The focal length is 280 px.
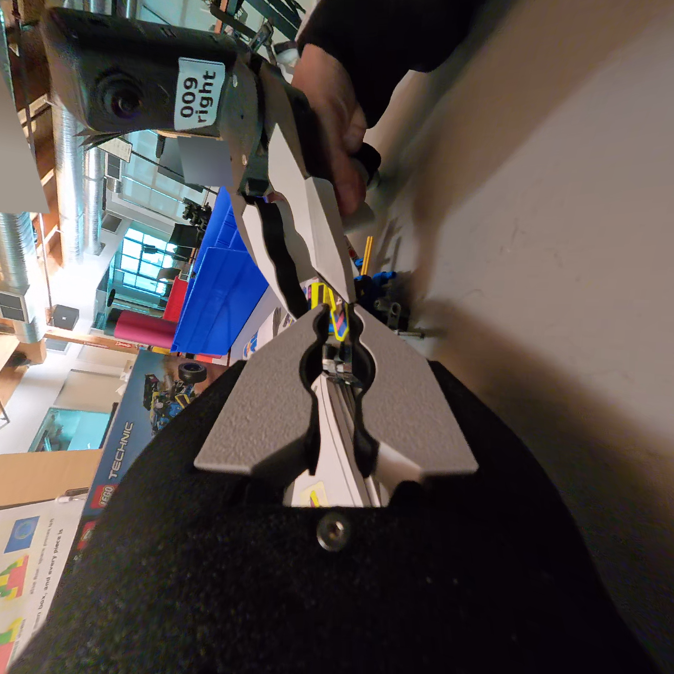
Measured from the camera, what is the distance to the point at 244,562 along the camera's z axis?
0.046 m

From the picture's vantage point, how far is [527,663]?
37 mm

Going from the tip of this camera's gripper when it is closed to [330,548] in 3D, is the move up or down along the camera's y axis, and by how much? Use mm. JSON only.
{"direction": "down", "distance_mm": 51}

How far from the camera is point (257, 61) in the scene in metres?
0.161

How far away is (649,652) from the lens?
7.2 cm

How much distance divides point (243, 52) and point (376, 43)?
8.5 cm

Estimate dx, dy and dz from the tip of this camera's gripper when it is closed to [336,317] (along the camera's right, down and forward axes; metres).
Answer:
(0.000, 0.004, 0.005)

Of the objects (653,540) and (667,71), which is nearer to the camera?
(653,540)

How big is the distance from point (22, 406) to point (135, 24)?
732.5cm

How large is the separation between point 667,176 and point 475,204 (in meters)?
0.073

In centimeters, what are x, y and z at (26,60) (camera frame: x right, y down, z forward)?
(-377.8, -336.0, 343.7)

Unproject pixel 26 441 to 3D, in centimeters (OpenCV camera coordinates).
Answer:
(-519.1, 175.0, 472.2)

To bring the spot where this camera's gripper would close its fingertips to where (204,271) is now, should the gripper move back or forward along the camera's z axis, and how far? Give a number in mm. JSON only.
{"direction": "forward", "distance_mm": 256}

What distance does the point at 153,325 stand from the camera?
0.580 m

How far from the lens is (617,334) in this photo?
0.304 ft

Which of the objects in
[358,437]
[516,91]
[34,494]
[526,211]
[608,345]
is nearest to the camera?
[358,437]

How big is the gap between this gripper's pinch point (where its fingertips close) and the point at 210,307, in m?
0.388

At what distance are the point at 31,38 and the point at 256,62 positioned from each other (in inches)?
237.69

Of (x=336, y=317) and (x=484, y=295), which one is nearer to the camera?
(x=484, y=295)

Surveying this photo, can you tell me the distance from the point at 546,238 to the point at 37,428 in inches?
287.77

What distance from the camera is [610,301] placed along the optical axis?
96 millimetres

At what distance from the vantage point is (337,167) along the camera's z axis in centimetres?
16.0

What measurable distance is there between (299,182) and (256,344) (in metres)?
0.283

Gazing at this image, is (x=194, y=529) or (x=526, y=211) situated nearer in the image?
(x=194, y=529)

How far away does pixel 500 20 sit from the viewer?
174 mm

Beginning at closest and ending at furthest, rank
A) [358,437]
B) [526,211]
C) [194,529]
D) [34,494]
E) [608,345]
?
[194,529] < [358,437] < [608,345] < [526,211] < [34,494]

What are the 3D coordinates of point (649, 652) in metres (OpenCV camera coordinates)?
(0.080, 0.080, 0.072)
